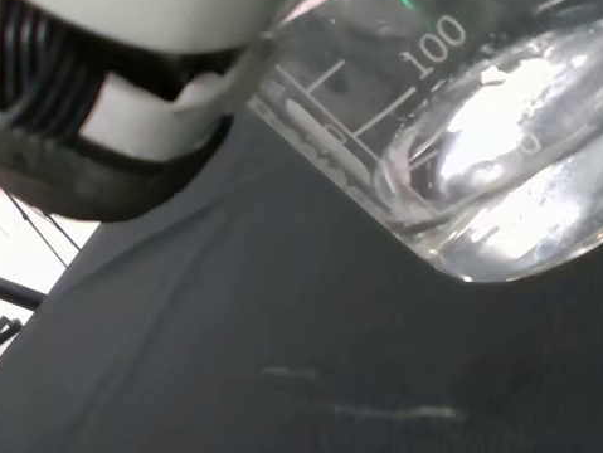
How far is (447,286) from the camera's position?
0.940ft

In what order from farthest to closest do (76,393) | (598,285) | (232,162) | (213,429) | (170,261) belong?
(232,162) > (170,261) > (76,393) > (213,429) > (598,285)

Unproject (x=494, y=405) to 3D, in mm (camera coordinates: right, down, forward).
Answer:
(56, 53, 225)

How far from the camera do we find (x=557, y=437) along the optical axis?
20.2 cm

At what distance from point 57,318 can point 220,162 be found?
18.4 centimetres

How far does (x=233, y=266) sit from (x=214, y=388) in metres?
0.11

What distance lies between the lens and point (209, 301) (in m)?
0.43

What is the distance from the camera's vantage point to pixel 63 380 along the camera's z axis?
50.2 cm

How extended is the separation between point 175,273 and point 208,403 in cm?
17.7

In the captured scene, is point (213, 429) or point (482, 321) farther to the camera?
point (213, 429)

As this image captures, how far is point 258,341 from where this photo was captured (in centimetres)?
35.5

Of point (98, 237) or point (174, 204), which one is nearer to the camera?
point (174, 204)

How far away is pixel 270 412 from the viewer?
0.997ft

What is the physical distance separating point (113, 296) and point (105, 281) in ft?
0.17

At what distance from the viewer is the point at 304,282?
369mm

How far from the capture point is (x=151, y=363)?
42.3 centimetres

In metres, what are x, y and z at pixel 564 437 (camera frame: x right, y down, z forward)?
(0.069, 0.055, 0.200)

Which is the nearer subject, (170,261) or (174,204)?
(170,261)

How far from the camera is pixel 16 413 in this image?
51.5 centimetres

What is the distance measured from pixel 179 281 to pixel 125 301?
0.07 meters

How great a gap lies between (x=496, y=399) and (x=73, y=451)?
10.33 inches

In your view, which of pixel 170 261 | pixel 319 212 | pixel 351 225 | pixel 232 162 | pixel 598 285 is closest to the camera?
pixel 598 285

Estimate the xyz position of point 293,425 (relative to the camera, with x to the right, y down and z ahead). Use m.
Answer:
(-0.003, 0.075, 0.286)
